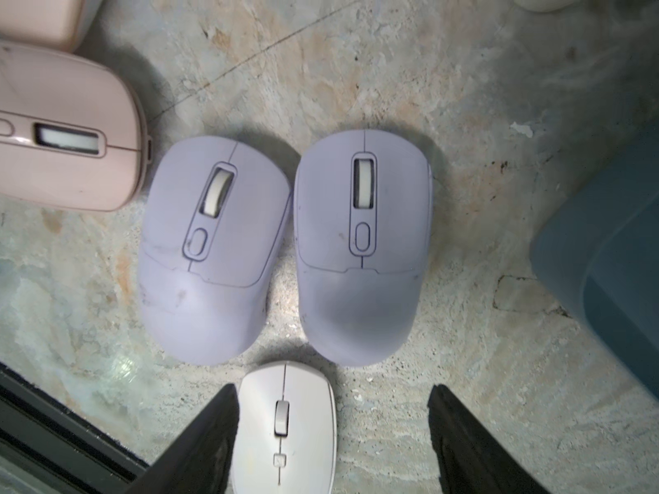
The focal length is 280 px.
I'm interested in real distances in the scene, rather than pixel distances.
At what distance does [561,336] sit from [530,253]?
5.2 centimetres

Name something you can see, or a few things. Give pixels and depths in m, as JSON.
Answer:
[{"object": "whitish mouse", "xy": [285, 427], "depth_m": 0.145}, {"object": "pink mouse", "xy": [34, 124], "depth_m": 0.103}]

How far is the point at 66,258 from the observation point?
0.492 feet

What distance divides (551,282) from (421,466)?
5.36 inches

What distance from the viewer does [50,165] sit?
10.8cm

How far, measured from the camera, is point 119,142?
11.4 cm

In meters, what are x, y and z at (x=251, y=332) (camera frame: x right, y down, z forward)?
(-0.038, 0.039, 0.137)

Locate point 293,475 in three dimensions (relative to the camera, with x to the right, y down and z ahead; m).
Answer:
(-0.019, 0.112, 0.146)

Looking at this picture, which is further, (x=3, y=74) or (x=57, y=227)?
(x=57, y=227)

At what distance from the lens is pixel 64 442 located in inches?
7.04

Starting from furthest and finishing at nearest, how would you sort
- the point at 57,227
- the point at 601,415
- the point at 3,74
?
the point at 601,415 → the point at 57,227 → the point at 3,74

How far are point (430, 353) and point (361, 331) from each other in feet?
0.210

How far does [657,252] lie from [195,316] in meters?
0.227

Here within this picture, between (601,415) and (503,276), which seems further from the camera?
(601,415)

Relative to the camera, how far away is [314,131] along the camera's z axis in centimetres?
13.2

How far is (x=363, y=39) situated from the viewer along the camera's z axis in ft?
0.397

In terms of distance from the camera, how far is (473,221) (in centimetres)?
14.0

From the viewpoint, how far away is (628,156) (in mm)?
121
